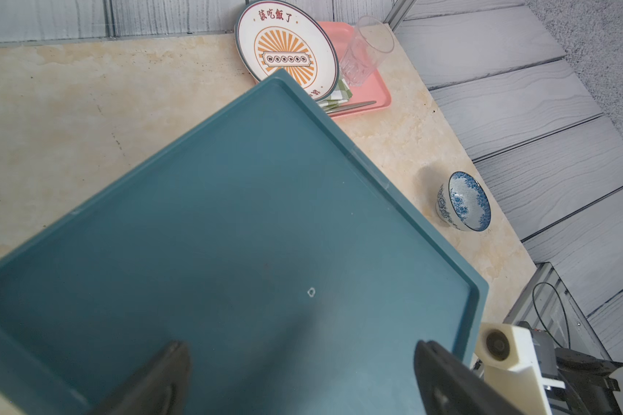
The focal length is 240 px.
(1) Any idea how wide the blue-and-white bowl at 462,199 is, in m? Round it.
Solution: 0.12 m.
